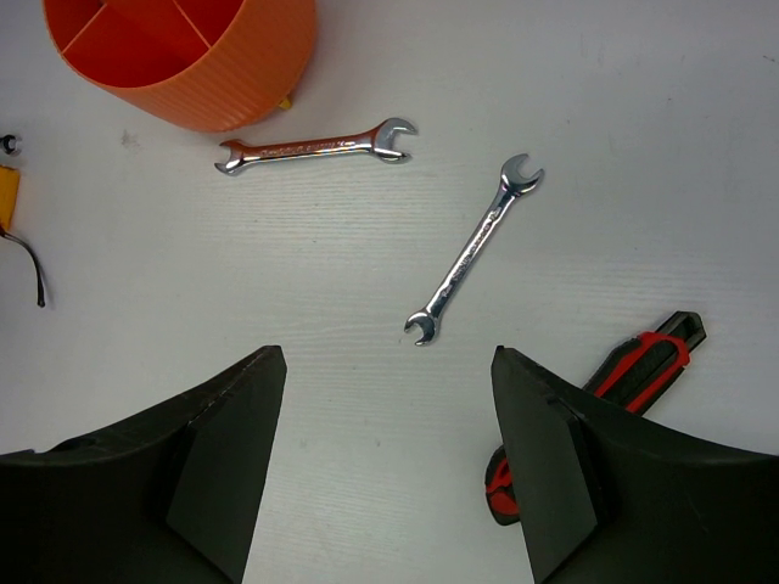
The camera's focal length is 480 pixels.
Is the silver wrench @ x=314, y=144 left or right of the fingertips from this viewpoint?
(a) left (b) right
Answer:
(a)
From the camera's view, does the red-black knife @ x=633, y=371 sit to the right or to the left of the silver wrench @ x=314, y=144?
(a) left (b) right
Answer:
(b)
Up or down: where is the silver wrench @ x=314, y=144 in the image relative to the red-black knife @ x=633, y=371?
(a) up (b) down
Answer:
(a)
